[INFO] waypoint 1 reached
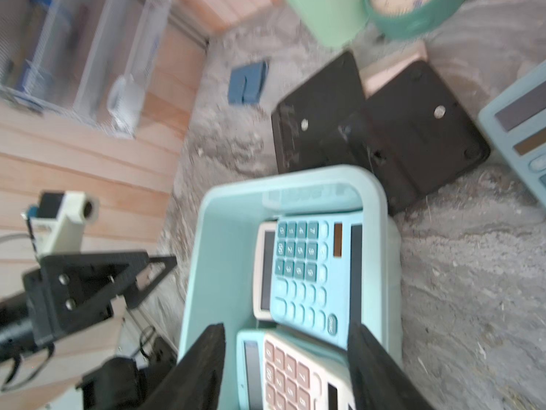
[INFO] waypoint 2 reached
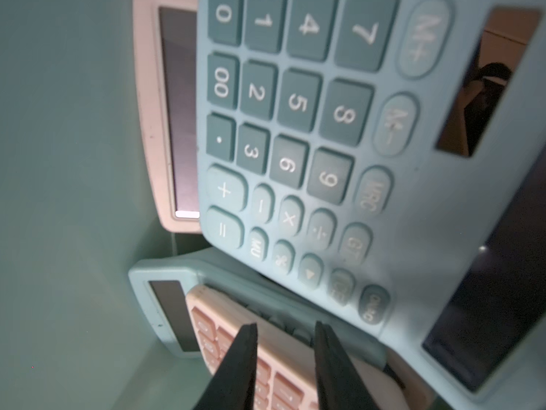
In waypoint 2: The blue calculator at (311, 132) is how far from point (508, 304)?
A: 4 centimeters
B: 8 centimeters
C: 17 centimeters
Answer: B
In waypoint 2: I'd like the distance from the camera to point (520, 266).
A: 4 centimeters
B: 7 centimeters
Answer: B
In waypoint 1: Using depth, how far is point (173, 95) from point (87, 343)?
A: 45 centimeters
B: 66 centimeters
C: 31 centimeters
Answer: B
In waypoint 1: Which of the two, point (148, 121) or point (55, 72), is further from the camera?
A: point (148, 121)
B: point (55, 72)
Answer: A
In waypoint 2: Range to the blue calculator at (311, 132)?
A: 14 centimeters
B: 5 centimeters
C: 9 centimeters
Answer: C
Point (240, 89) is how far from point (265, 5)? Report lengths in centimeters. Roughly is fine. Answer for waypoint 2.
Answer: 3 centimeters
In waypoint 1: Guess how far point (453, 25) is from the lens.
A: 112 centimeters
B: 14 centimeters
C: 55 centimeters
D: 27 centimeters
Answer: D
